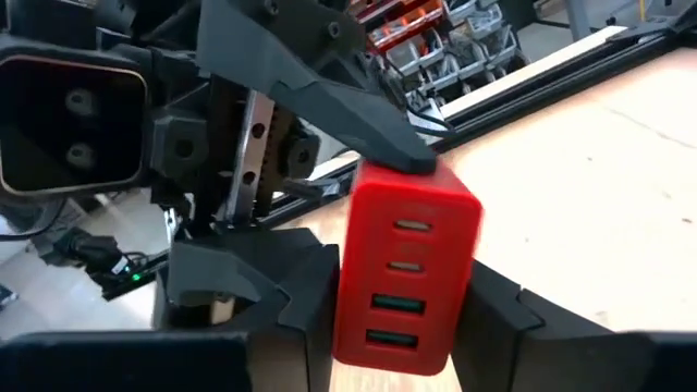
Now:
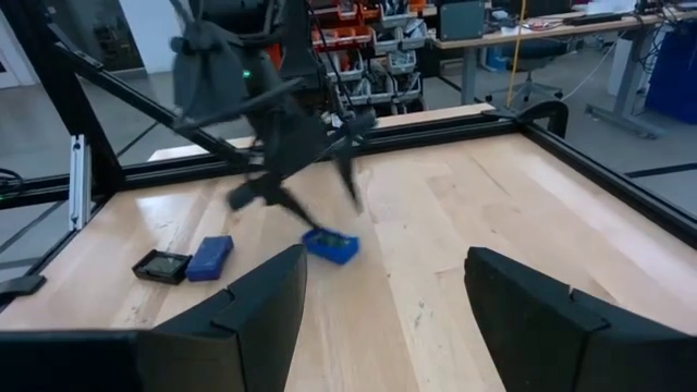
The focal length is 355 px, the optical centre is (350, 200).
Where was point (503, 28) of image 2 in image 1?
out of view
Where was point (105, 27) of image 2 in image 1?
hidden
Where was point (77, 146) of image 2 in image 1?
[170, 220]
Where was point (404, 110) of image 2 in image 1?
[503, 73]
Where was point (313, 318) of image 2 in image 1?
out of view
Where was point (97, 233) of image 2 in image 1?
hidden
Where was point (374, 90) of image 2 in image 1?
[462, 64]
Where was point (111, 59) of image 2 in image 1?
hidden
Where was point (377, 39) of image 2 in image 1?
[450, 8]
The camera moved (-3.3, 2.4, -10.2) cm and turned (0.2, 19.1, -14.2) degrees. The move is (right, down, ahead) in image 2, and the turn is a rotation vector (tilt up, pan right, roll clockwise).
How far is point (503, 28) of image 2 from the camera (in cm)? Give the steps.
Same point in image 1: out of view, so can't triangulate
Depth by eye ≈ 209.0 cm
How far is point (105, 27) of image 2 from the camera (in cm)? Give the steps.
Same point in image 1: hidden, so can't triangulate
Depth by eye ≈ 431.5 cm
